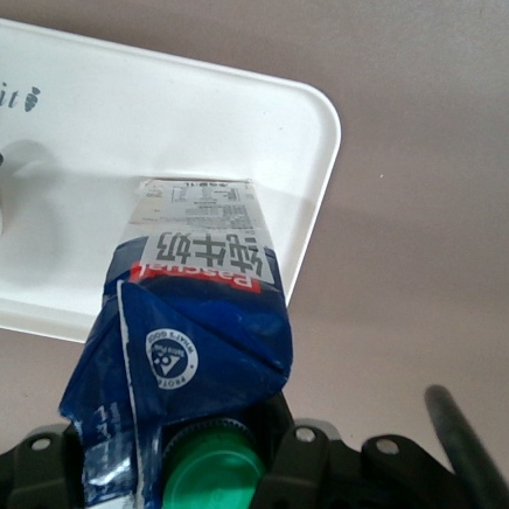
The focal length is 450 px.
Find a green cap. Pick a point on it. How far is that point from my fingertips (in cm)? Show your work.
Where the fingertips would meet: at (191, 395), depth ≈ 16.4 cm
Green cap: at (214, 468), depth ≈ 11.2 cm
Ahead = object depth − fingertip depth = 11.2 − 16.4 = -5.2 cm
Right of the fingertips ≈ 0.9 cm
Down from the fingertips ≈ 0.0 cm
Distance = √(ahead² + right² + down²) = √((-5.2)² + 0.9² + 0.0²) = 5.3 cm
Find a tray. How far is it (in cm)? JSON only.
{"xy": [90, 118], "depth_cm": 28.5}
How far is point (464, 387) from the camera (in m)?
0.378
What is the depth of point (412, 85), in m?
0.276
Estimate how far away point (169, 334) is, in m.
0.120
